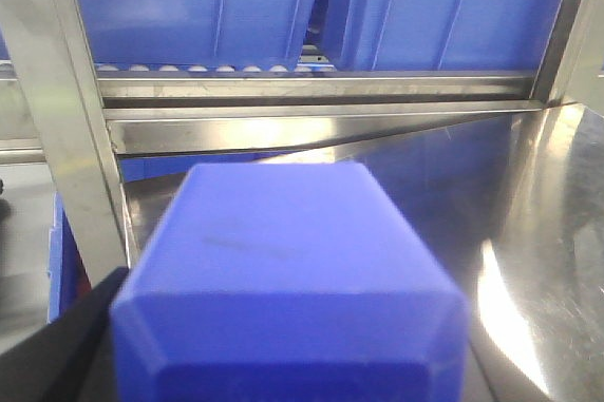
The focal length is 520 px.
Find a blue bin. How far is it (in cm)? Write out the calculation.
Location: (390, 19)
Edges: (326, 21), (553, 21)
Apparent size = 553 - 326 = 227 px
Physical size ~ 28.3 cm
Depth = focal length * physical size / apparent size = 520 * 28.3 / 227 = 64.8 cm
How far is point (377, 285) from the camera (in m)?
0.070
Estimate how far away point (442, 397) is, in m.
0.068
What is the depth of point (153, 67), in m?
0.609
